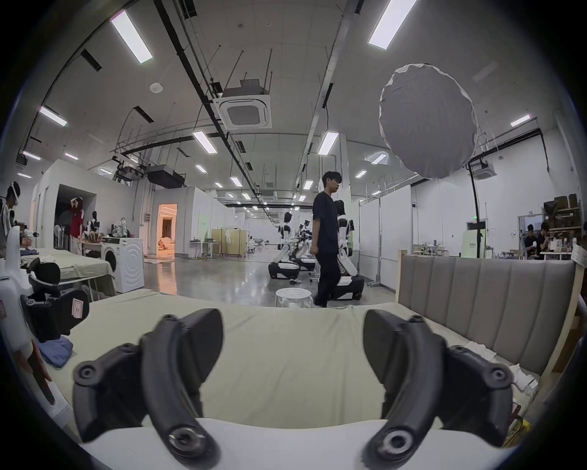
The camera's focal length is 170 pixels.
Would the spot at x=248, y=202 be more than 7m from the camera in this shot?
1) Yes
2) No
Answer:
1) Yes
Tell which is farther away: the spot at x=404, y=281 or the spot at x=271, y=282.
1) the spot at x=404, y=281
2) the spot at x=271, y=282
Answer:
2) the spot at x=271, y=282
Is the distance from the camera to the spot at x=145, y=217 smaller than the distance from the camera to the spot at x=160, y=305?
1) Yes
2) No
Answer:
2) No
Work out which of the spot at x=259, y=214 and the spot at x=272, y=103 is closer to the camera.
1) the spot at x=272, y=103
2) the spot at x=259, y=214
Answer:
1) the spot at x=272, y=103
